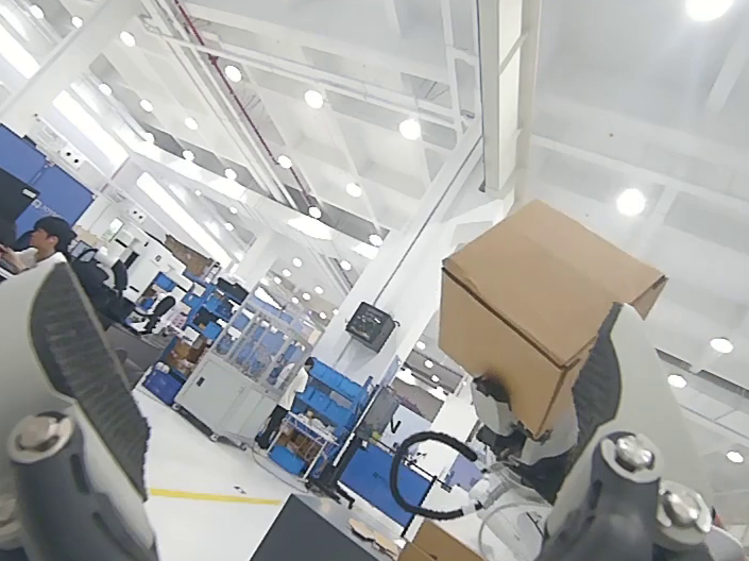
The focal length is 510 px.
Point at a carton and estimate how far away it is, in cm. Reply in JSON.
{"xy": [529, 293], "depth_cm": 24.2}
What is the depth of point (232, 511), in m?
4.008
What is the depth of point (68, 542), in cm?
6.8
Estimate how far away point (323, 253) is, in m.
7.356
